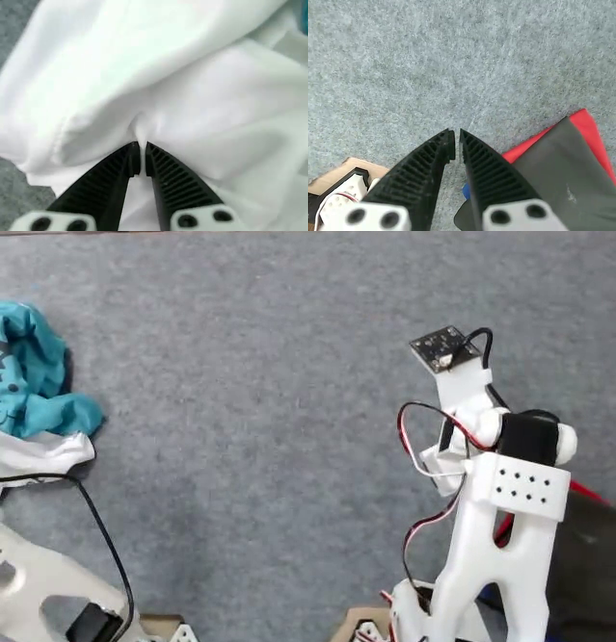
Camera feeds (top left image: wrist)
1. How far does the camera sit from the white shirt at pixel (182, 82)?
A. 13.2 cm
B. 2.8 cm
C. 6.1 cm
A
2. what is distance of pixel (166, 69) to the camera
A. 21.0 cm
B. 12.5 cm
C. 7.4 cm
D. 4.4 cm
B
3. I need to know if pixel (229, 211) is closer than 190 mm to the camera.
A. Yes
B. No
A
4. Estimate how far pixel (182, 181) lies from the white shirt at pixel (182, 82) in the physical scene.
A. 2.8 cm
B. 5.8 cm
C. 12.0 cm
B
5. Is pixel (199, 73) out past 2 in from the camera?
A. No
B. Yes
B
